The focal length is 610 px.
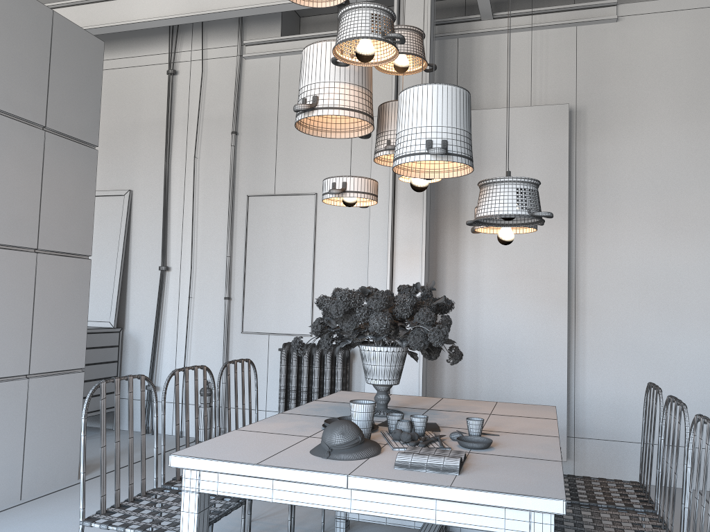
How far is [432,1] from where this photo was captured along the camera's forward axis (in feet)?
16.1

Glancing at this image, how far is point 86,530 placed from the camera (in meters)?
3.45

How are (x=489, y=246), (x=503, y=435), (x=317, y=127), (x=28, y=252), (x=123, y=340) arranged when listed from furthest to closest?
(x=123, y=340) > (x=489, y=246) > (x=28, y=252) > (x=317, y=127) > (x=503, y=435)

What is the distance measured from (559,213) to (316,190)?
2185mm

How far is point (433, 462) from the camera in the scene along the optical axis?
192 centimetres

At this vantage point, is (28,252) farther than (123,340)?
No

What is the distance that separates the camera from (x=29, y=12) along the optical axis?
397 cm

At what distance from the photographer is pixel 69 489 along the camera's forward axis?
13.8 feet

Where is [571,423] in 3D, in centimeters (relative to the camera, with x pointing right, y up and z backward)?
(174, -127, -495)

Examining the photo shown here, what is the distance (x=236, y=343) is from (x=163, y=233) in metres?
1.36

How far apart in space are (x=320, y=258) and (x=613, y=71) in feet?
9.69

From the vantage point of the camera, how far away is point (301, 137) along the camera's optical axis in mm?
5848

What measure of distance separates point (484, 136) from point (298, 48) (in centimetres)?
201

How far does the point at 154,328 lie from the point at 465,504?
4896 millimetres

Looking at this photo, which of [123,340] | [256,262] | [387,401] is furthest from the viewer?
[123,340]

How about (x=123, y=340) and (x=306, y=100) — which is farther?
(x=123, y=340)

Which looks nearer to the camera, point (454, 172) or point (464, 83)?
point (454, 172)

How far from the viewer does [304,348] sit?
532 cm

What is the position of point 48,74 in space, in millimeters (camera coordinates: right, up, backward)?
(-2058, 1286, -4124)

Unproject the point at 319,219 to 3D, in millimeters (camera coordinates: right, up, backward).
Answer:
(-333, 436, -5728)

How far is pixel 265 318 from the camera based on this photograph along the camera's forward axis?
19.0 feet

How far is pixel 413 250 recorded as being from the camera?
480 centimetres

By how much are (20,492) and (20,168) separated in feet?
6.79
